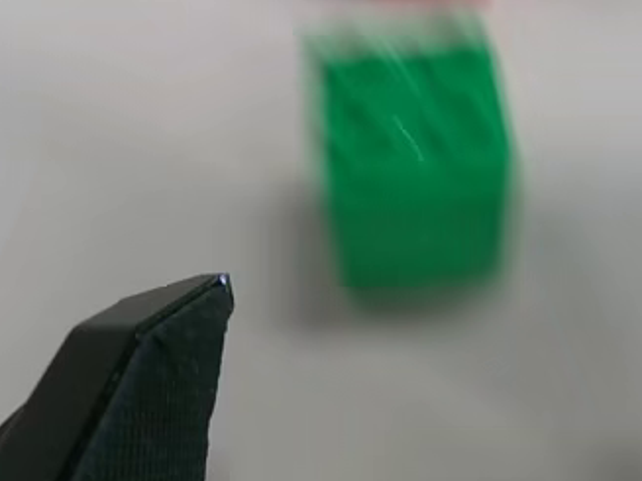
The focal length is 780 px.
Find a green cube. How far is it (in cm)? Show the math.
Location: (411, 116)
Edge pixels: (323, 165), (510, 143)
Size in pixels = √((510 − 323)² + (165 − 143)²) = 188 px
Physical size ≈ 3.2 cm
Depth = focal length × physical size / size in pixels = 780 × 3.2 / 188 = 13.3 cm
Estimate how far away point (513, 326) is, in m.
0.14
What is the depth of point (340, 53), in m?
0.14
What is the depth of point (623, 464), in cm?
12.8
